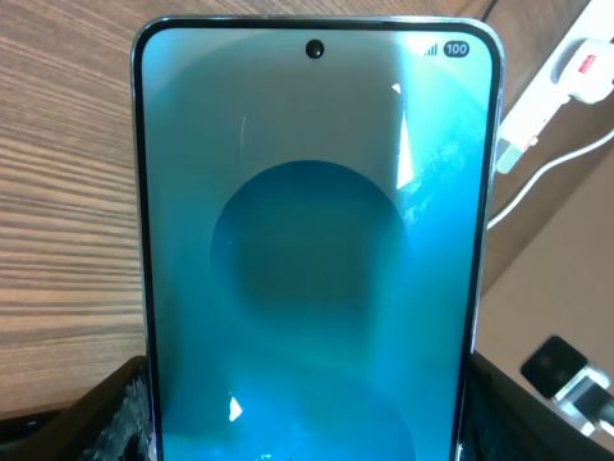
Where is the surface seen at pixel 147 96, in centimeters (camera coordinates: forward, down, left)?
(7.9, -2.5, 3.0)

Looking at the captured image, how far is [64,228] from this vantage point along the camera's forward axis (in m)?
0.24

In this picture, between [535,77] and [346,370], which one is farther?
[535,77]

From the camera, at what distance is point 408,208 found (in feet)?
0.26

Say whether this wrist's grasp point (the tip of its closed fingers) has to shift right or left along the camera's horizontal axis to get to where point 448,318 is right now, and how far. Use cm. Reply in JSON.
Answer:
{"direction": "right", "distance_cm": 3.0}

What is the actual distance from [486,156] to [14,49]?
0.646 feet

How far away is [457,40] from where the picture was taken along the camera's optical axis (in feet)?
0.24

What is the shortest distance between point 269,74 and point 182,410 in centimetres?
7.2

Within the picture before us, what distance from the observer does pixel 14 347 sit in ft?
0.89

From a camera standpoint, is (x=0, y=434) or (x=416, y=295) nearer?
(x=416, y=295)

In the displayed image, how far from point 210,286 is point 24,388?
0.30 metres

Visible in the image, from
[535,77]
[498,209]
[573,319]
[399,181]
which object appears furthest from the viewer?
[573,319]

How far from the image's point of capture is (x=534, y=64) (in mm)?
419

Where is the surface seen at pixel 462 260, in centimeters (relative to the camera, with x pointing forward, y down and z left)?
(8.2, 0.6, -3.1)

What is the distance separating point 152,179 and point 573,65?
17.80 inches

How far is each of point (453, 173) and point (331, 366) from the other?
0.152 feet

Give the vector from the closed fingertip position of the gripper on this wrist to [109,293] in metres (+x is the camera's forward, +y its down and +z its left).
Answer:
(0.193, 0.010, 0.137)

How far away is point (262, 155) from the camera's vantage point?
0.260 ft

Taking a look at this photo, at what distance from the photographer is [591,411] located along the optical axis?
0.28 metres

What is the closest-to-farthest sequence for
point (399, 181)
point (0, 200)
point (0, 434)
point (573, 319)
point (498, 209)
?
1. point (399, 181)
2. point (0, 200)
3. point (0, 434)
4. point (498, 209)
5. point (573, 319)

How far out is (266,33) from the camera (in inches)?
2.96

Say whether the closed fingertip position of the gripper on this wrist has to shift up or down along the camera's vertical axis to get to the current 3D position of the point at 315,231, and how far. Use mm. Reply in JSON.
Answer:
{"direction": "up", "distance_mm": 34}

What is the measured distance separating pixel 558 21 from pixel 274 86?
17.37 inches

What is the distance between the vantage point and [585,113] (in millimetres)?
567

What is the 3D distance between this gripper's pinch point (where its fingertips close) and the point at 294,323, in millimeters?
17

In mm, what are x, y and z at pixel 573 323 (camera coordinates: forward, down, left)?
(753, 170, -488)
